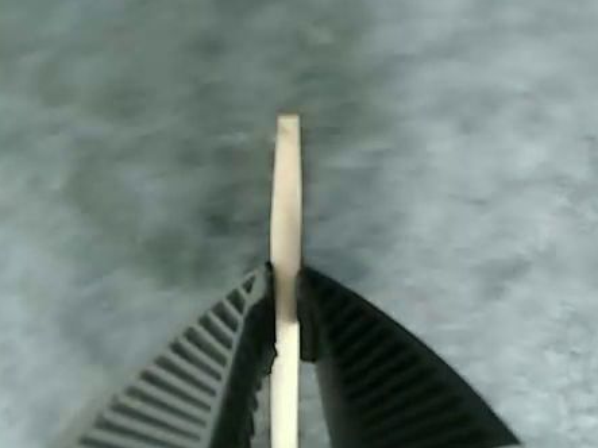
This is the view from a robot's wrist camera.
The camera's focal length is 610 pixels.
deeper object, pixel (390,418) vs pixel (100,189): pixel (100,189)
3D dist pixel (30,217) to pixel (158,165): 3cm
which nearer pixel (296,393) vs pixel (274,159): pixel (274,159)
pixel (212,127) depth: 11cm
